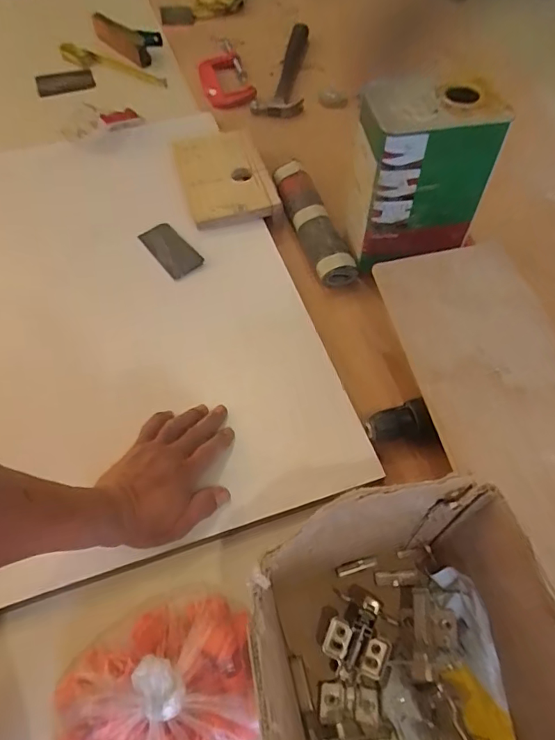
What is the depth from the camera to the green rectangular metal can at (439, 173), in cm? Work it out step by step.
Opposite edges: (414, 74), (414, 256)
Real size parallel to the image plane ~ 23.7 cm
Size in pixels = 256 - 74 = 182 px
Focal length ~ 500 px
Distance = focal length * real size / size in pixels = 500 * 23.7 / 182 = 65.1 cm
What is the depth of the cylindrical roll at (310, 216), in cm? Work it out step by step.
Opposite edges: (281, 166), (344, 285)
Real size parallel to the image plane ~ 20.6 cm
Size in pixels = sqrt((344 - 281)**2 + (285 - 166)**2) = 135 px
Distance = focal length * real size / size in pixels = 500 * 20.6 / 135 = 76.3 cm
